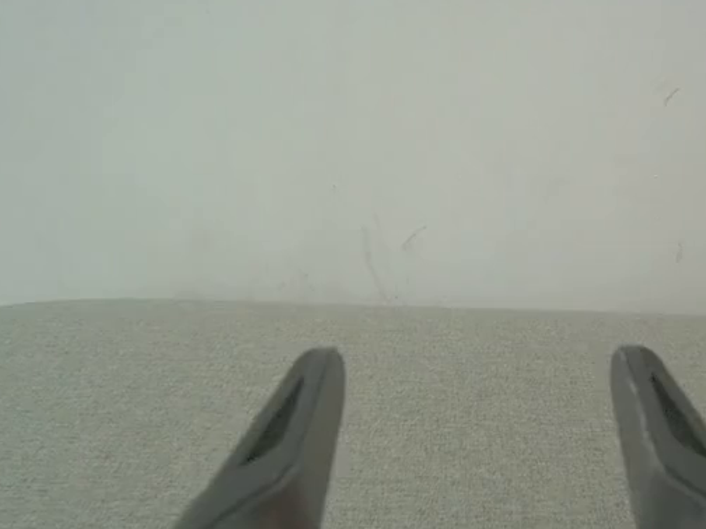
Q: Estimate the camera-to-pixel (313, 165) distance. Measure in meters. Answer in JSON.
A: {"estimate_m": 0.586}
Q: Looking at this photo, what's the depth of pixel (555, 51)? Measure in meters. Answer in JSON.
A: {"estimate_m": 0.506}
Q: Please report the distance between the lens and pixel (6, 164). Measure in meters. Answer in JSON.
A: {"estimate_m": 0.643}
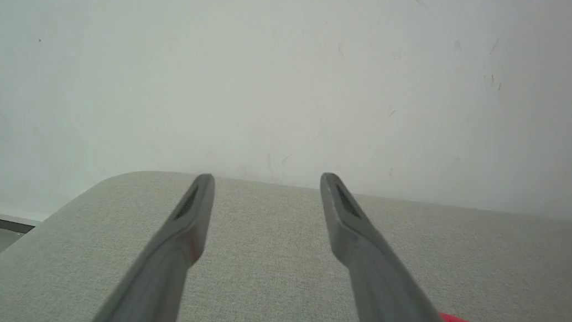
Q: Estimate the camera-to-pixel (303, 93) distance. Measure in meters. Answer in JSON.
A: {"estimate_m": 0.553}
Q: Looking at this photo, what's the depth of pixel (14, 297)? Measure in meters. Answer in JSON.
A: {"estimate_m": 0.245}
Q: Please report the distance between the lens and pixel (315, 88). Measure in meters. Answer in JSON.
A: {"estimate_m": 0.546}
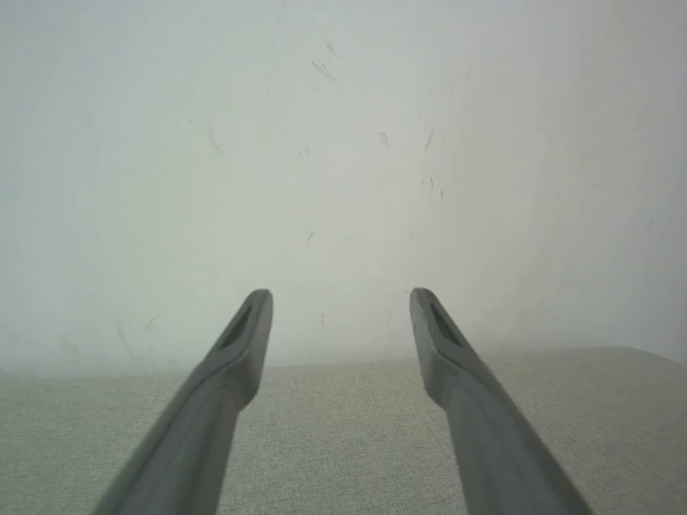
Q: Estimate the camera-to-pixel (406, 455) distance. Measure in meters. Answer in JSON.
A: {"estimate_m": 0.270}
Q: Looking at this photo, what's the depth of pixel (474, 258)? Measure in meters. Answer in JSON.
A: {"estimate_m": 0.546}
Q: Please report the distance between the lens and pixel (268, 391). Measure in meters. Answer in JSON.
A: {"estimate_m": 0.345}
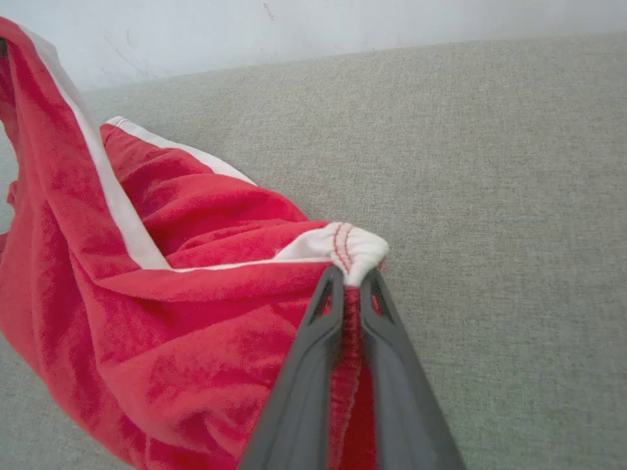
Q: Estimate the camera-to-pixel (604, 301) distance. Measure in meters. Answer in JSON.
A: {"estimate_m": 0.123}
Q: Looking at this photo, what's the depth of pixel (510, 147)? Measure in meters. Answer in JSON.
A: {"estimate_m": 0.183}
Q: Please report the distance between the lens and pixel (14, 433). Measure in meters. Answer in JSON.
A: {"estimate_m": 0.184}
